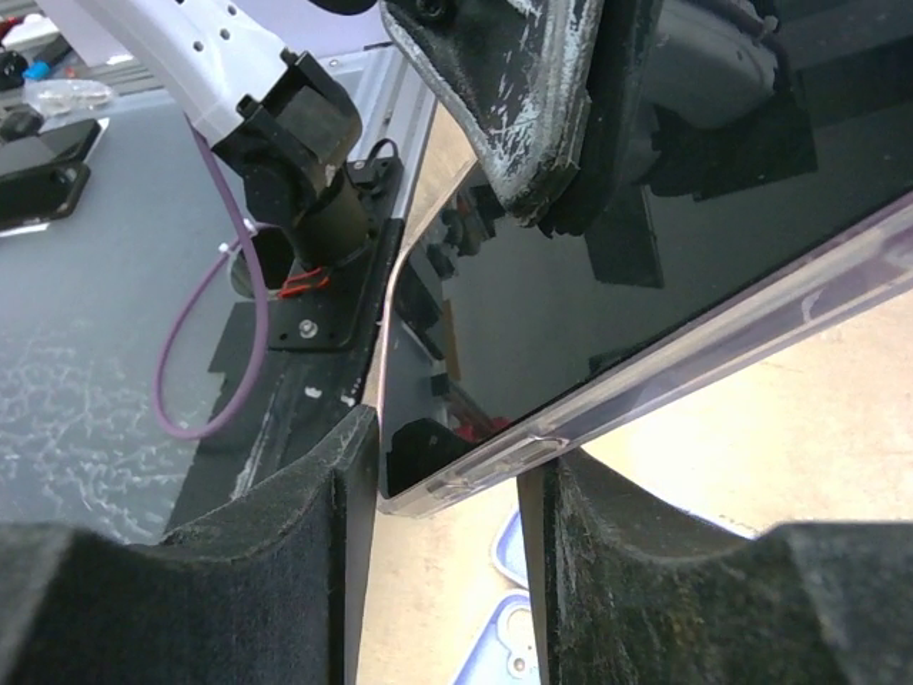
Operator: Is the tool tip left of the purple case near x=502, y=660?
Robot: Yes
Operator: How far are the pincers' tips from the phone near x=545, y=343? Roughly is fine.
Robot: 6 cm.
